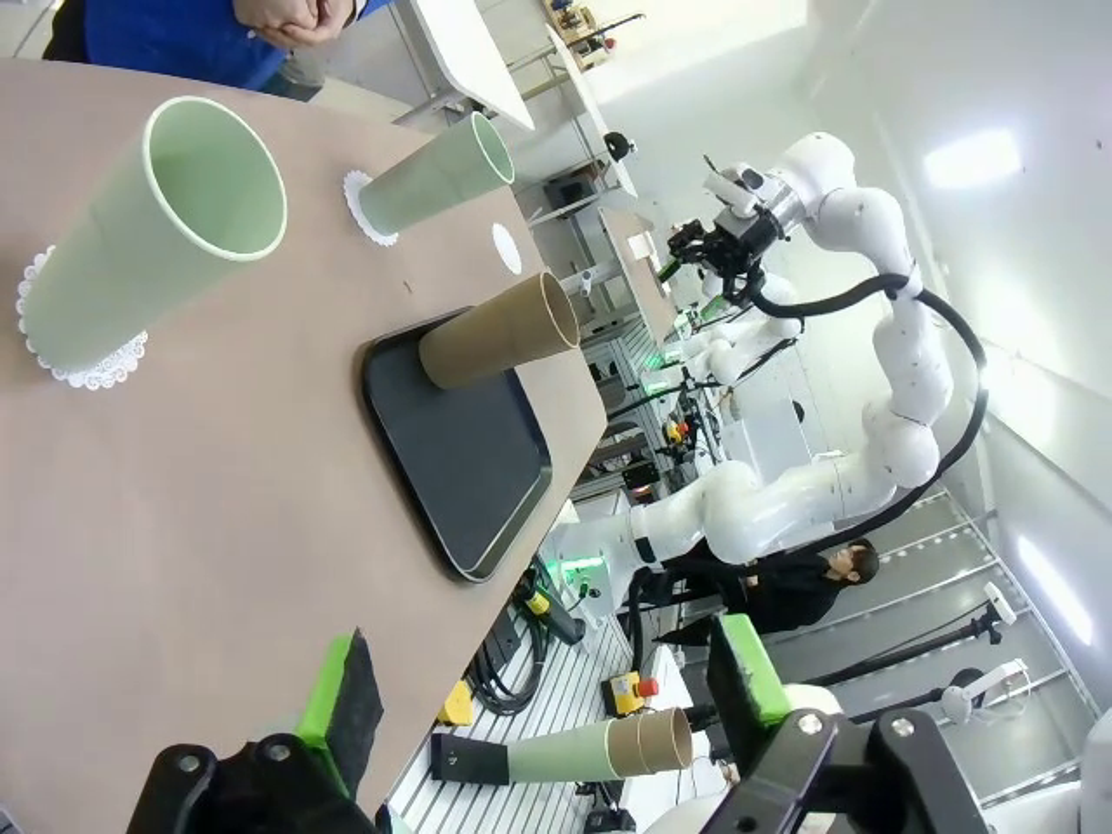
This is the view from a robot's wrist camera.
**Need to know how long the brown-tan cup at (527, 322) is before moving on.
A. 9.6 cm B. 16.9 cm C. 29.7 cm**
B

